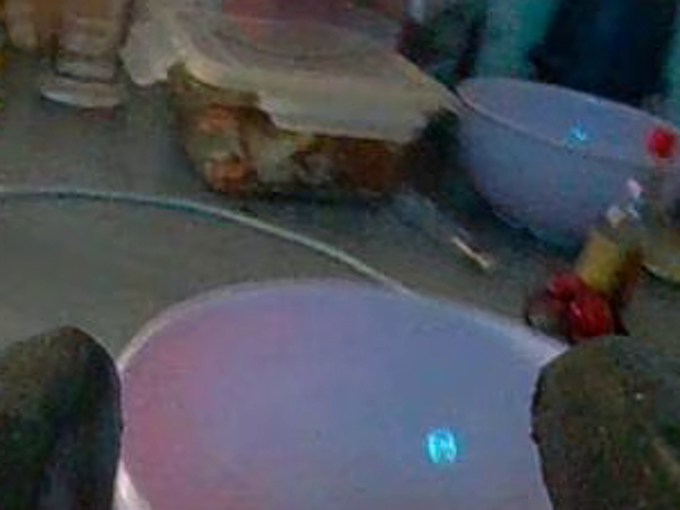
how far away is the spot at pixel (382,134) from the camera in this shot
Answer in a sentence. It's roughly 44.8 centimetres from the lens.
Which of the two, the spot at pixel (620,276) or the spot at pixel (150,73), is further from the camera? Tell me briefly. The spot at pixel (150,73), by depth.
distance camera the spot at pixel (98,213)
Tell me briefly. Somewhere near 37.3 centimetres.
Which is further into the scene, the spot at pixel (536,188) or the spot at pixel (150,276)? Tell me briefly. Farther: the spot at pixel (536,188)
